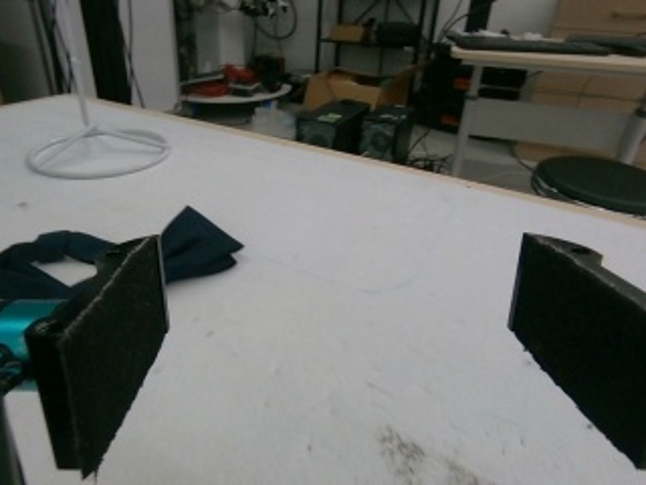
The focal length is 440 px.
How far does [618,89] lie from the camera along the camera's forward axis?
2089mm

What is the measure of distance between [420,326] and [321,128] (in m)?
1.490

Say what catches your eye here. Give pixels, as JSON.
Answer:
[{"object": "bow tie", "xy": [198, 247]}]

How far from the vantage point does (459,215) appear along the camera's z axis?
14.36 inches

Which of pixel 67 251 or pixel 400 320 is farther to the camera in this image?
pixel 67 251

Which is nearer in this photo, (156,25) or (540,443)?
(540,443)

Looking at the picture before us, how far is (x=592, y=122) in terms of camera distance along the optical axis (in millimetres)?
1682

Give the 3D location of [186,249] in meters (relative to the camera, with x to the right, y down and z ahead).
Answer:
(-0.085, 0.004, 0.269)

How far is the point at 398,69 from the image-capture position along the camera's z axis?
10.329 feet

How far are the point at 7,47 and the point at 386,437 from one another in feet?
8.146

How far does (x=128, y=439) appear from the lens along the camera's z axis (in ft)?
0.556

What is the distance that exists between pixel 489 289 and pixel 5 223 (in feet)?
1.111

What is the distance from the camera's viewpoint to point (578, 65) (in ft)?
4.091

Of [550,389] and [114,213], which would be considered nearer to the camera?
[550,389]

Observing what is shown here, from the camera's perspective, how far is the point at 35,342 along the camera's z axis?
58 mm

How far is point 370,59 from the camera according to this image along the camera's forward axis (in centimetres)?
324.6

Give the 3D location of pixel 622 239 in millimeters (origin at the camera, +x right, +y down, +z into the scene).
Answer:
(226, -2, 346)

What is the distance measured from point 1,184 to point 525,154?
2551mm
